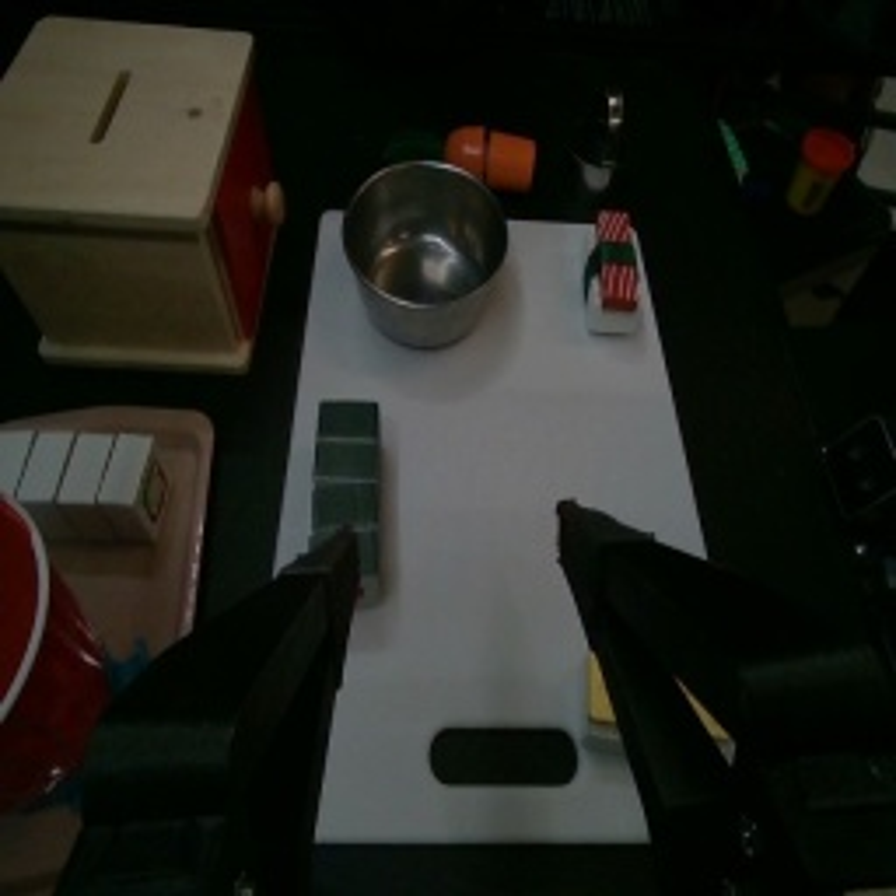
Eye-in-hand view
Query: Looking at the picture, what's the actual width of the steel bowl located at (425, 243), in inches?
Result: 5 in
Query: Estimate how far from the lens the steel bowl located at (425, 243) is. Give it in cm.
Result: 45 cm
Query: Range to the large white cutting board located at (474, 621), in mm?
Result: 324 mm
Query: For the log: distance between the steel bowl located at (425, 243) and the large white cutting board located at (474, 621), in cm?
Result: 24 cm
